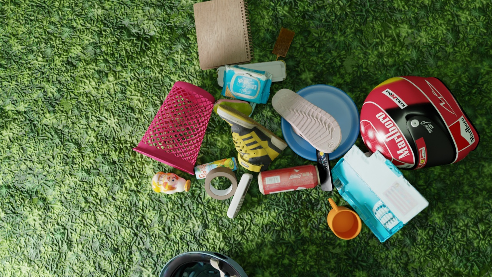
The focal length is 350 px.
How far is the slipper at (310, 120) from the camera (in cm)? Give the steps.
Opposite edges: (275, 93), (339, 145)
Real size across the view ~ 23.0 cm
Size in the image = sqrt((339 - 275)**2 + (145 - 93)**2) = 82 px
Distance = focal length * real size / size in the image = 350 * 23.0 / 82 = 98.2 cm
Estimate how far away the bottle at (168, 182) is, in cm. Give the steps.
Opposite edges: (151, 181), (190, 185)
Real size across the view ~ 11.6 cm
Size in the image = sqrt((190 - 151)**2 + (185 - 181)**2) = 39 px
Distance = focal length * real size / size in the image = 350 * 11.6 / 39 = 104.1 cm
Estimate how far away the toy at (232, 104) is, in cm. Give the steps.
Opposite edges: (213, 105), (252, 108)
Real size across the view ~ 11.2 cm
Size in the image = sqrt((252 - 213)**2 + (108 - 105)**2) = 39 px
Distance = focal length * real size / size in the image = 350 * 11.2 / 39 = 100.5 cm
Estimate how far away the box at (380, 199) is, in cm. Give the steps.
Opposite edges: (345, 154), (406, 223)
Real size across the view ~ 23.8 cm
Size in the image = sqrt((406 - 345)**2 + (223 - 154)**2) = 92 px
Distance = focal length * real size / size in the image = 350 * 23.8 / 92 = 90.5 cm
